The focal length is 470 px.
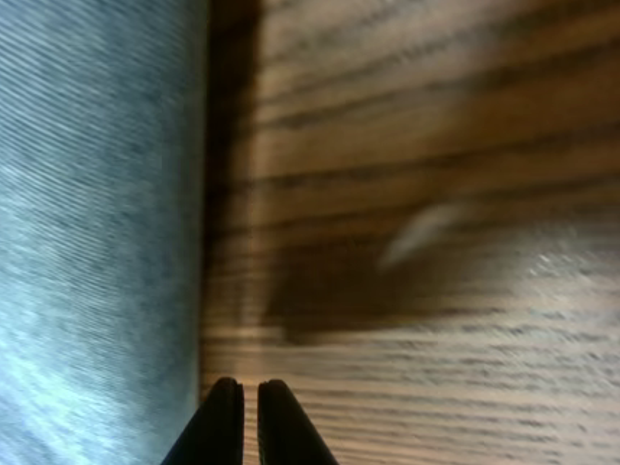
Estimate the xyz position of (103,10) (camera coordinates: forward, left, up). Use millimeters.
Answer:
(68, 32, 34)

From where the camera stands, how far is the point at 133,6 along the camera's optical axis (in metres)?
0.07

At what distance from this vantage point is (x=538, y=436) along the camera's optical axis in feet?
0.32

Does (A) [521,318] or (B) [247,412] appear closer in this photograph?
(A) [521,318]

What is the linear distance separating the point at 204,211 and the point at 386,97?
0.04m

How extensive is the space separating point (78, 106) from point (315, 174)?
43 millimetres

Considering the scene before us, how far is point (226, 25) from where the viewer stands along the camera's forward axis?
0.233 feet

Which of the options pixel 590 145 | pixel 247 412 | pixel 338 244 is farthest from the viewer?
pixel 247 412

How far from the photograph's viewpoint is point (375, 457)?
0.386 feet

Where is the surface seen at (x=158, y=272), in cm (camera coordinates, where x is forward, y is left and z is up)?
(9.5, 3.2, -0.8)

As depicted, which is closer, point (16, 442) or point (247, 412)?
point (247, 412)

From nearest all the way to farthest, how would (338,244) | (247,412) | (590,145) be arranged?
(590,145), (338,244), (247,412)

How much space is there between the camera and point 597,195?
0.227ft

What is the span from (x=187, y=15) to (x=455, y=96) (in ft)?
0.14

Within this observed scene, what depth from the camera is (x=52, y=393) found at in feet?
0.42

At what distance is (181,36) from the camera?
2.81 inches

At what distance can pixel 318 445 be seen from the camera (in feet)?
0.22

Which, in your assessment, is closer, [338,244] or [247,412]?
[338,244]

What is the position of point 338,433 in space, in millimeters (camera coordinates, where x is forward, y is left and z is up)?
(118, -7, -50)

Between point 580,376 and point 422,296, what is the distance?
0.095 feet

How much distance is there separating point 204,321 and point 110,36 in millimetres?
67

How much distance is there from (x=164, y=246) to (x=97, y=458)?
0.08m

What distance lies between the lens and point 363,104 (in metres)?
0.07
